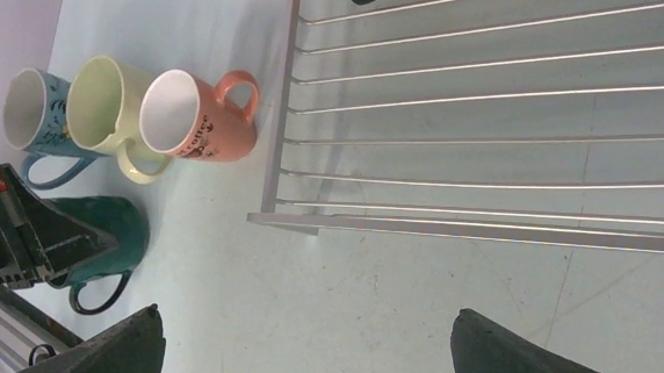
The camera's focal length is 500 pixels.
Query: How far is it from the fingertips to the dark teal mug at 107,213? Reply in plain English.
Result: The dark teal mug at 107,213 sits 0.400 m from the gripper's fingertips.
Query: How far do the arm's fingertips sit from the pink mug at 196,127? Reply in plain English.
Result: From the end effector fingertips to the pink mug at 196,127 it is 0.286 m.
